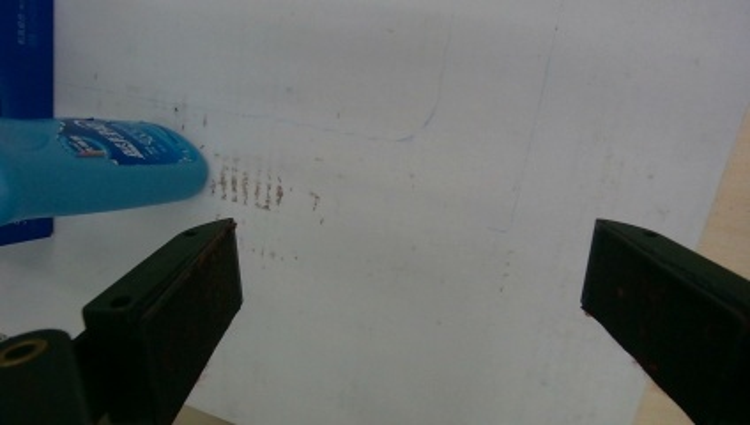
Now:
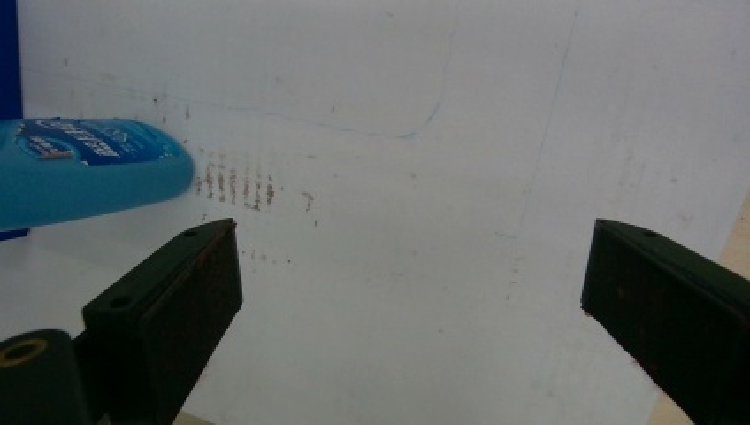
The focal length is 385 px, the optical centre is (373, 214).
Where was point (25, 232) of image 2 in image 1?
[51, 230]
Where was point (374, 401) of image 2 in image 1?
[375, 393]
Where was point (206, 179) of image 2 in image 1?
[220, 181]
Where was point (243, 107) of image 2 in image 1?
[256, 114]
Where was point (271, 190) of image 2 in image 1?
[280, 191]
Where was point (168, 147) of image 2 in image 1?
[187, 152]
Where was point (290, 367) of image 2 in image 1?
[296, 361]
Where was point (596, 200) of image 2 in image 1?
[581, 197]
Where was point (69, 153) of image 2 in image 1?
[102, 152]
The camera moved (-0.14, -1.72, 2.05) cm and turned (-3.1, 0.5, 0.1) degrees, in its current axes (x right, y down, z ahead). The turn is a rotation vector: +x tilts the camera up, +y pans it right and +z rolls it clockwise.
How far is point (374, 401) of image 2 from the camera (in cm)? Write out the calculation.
Match in image 1: (375, 393)
Lens distortion: small
Without the rotation = (375, 393) rotated by (3.1, -0.5, -0.1) degrees = (372, 368)
Disparity in y = 368 - 401 = -33 px
Pixels from centre = 368 - 214 = 154 px
Depth = (focal length · move down - pixels from centre · move ahead) / disparity = (385 · (-1.72) - 154 · 2.05) / (-33) = (-662.2 - 315.7) / (-33) = -977.9 / (-33) = 29.6 cm
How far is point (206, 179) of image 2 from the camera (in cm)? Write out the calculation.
Match in image 1: (220, 181)
Lens distortion: small
Without the rotation = (220, 181) rotated by (3.1, -0.5, -0.1) degrees = (215, 160)
Disparity in y = 160 - 179 = -19 px
Pixels from centre = 160 - 214 = -54 px
Depth = (focal length · move down - pixels from centre · move ahead) / disparity = (385 · (-1.72) - (-54) · 2.05) / (-19) = (-662.2 - (-110.7)) / (-19) = -551.5 / (-19) = 29.0 cm
